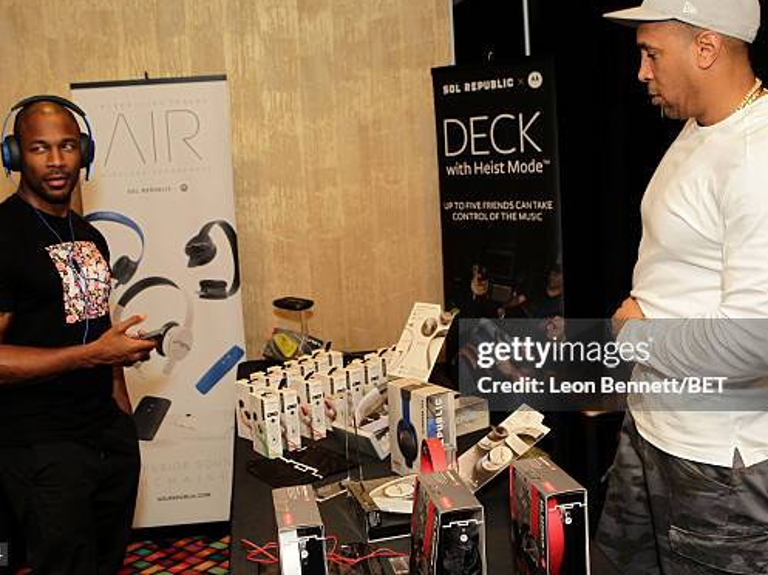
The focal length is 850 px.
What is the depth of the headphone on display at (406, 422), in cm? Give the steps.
Edges: (408, 385), (408, 468)
Physical size ≈ 20.0 cm
Size in the image = 468 - 385 = 83 px
Distance from the camera = focal length × physical size / size in the image = 850 × 20.0 / 83 = 204.8 cm
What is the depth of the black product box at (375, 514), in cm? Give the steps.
Edges: (345, 487), (412, 487)
Physical size ≈ 13.4 cm
Size in the image = 412 - 345 = 67 px
Distance from the camera = focal length × physical size / size in the image = 850 × 13.4 / 67 = 170.0 cm
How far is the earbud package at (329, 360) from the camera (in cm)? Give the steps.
Edges: (312, 358), (343, 358)
Physical size ≈ 9.8 cm
Size in the image = 343 - 312 = 31 px
Distance from the camera = focal length × physical size / size in the image = 850 × 9.8 / 31 = 268.7 cm
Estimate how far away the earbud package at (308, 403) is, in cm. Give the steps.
Edges: (306, 377), (319, 440)
Physical size ≈ 18.1 cm
Size in the image = √((319 - 306)² + (440 - 377)²) = 64 px
Distance from the camera = focal length × physical size / size in the image = 850 × 18.1 / 64 = 240.4 cm
